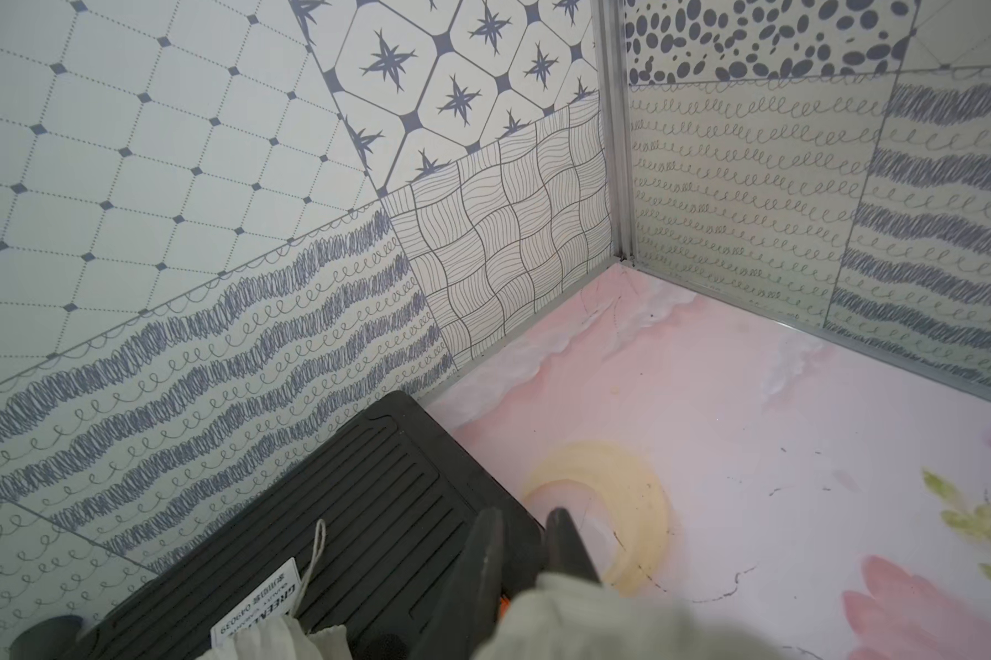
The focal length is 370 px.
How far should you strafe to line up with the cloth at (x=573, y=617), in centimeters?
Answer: 0.8cm right
